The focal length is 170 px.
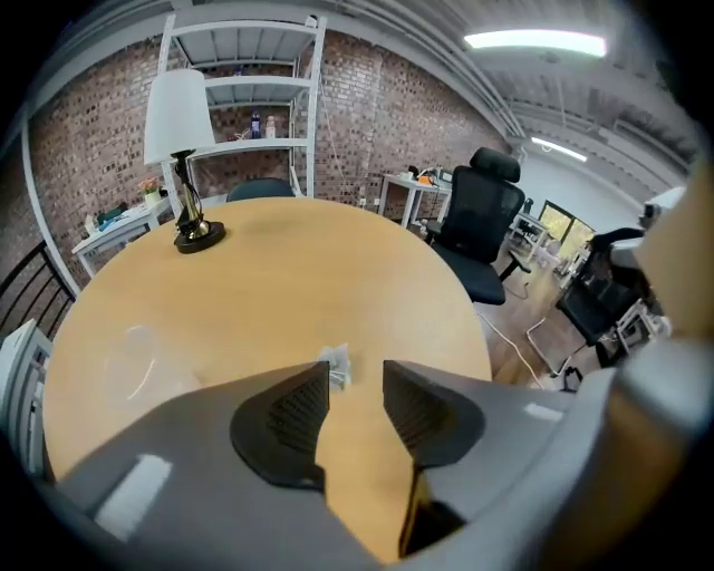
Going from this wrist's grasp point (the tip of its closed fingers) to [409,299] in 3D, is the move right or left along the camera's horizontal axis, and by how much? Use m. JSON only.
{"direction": "right", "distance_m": 0.074}

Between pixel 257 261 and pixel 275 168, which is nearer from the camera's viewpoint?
pixel 257 261

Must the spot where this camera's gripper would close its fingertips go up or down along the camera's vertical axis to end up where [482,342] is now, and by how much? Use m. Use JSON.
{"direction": "down", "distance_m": 0.032}

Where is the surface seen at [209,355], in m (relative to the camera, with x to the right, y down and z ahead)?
(-0.169, 0.083, 0.147)

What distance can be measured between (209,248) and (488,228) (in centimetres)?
141.4

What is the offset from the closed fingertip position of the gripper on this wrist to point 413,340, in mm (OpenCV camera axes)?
(62, 19, 87)

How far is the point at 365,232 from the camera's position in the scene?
42.7 cm

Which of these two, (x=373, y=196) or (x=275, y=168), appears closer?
(x=275, y=168)

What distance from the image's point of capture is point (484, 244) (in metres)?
0.997

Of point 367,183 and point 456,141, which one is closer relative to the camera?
point 367,183

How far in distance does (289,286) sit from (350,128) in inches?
81.50

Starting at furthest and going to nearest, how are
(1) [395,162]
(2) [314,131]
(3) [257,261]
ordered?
1. (1) [395,162]
2. (2) [314,131]
3. (3) [257,261]

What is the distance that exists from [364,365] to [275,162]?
1.897m

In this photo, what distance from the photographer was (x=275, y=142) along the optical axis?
32.06 inches

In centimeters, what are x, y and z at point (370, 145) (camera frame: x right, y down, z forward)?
(16.6, -164.1, 167.8)

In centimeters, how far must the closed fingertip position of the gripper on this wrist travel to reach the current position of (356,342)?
8.0

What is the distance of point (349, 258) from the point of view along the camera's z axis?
0.323m

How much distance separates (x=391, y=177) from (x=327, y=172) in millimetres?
784

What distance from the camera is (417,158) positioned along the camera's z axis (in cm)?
208.6

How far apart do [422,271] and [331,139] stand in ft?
6.095

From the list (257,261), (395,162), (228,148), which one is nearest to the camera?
(257,261)

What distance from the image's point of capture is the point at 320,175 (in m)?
1.649

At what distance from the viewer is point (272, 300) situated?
8.73 inches

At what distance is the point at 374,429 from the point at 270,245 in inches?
14.05

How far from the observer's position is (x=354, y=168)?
177.6 cm

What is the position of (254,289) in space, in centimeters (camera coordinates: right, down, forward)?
(-15.5, 1.0, 23.3)

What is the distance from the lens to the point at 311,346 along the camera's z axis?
179mm
